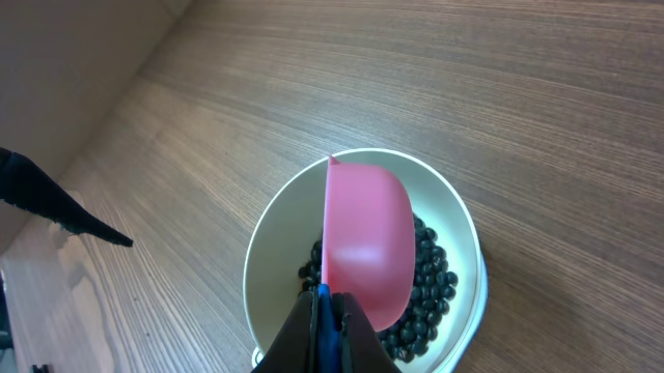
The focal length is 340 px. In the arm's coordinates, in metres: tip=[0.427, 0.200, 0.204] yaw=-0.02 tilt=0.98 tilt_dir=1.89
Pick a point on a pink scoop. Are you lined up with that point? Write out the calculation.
Pink scoop: at (367, 226)
Spot straight below the gripper: (436, 337)
Offset right in the image ≈ 0.005 m, after correcting for the viewing angle (in raw pixels, the point is left of the landing spot)
Offset up in the image ≈ 0.031 m
Image right, in the arm's axes = (cos(yaw), sin(yaw)) = (cos(-0.02), sin(-0.02)) = (1.000, -0.020)
Image up, in the arm's axes = (-sin(yaw), cos(yaw)) = (0.020, 1.000)
Move = offset right × image right + offset up × image up = 0.005 × (1.000, -0.020) + 0.031 × (0.020, 1.000) = (0.006, 0.031) m
New position = tip + move = (0.427, 0.200) + (0.006, 0.031) = (0.433, 0.231) m
Distance to move = √(0.006² + 0.031²) = 0.032 m
Lined up (within 0.02 m)? 0.032 ≥ 0.02, so no
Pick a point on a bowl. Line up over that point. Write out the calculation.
Bowl: at (286, 232)
Spot straight below the gripper: (436, 337)
Offset right in the image ≈ -0.111 m
Offset up in the image ≈ 0.084 m
Image right, in the arm's axes = (cos(yaw), sin(yaw)) = (cos(-0.02), sin(-0.02)) = (1.000, -0.020)
Image up, in the arm's axes = (-sin(yaw), cos(yaw)) = (0.020, 1.000)
Move = offset right × image right + offset up × image up = -0.111 × (1.000, -0.020) + 0.084 × (0.020, 1.000) = (-0.109, 0.086) m
New position = tip + move = (0.427, 0.200) + (-0.109, 0.086) = (0.318, 0.286) m
Distance to move = √((-0.109)² + 0.086²) = 0.139 m
Already lined up (within 0.02 m)? 0.139 ≥ 0.02, so no
